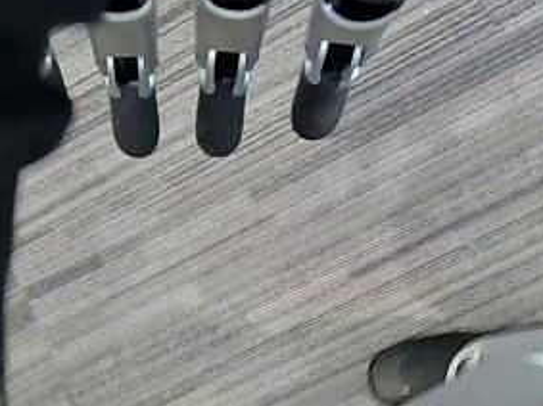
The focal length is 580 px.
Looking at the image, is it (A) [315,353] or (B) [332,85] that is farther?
(A) [315,353]

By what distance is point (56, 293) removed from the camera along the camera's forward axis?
57.7 centimetres

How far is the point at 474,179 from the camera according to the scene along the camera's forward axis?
1.918ft

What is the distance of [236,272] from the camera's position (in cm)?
57.2

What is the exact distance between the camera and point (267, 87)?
640mm

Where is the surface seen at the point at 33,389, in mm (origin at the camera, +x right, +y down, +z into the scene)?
(-243, 191, 549)

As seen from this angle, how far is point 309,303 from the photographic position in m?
0.556

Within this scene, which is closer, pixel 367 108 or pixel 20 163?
pixel 20 163

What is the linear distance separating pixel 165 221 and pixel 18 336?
0.199 m

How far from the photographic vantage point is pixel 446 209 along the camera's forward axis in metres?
0.577

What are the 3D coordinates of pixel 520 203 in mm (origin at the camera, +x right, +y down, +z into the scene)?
(222, 5, 572)

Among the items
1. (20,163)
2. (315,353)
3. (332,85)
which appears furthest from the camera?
(315,353)

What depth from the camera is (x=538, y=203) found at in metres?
0.571

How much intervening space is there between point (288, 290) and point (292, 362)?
0.230 ft

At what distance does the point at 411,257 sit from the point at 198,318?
20.9cm

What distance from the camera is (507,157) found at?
0.589 m

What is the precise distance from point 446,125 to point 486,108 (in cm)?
3.9

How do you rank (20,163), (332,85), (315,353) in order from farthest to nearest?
(315,353) > (332,85) > (20,163)

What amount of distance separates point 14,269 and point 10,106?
0.597 m

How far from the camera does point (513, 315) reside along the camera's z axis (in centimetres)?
53.6

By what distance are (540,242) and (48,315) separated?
474 mm

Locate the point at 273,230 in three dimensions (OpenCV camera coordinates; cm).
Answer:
(0.1, 2.8, 58.4)
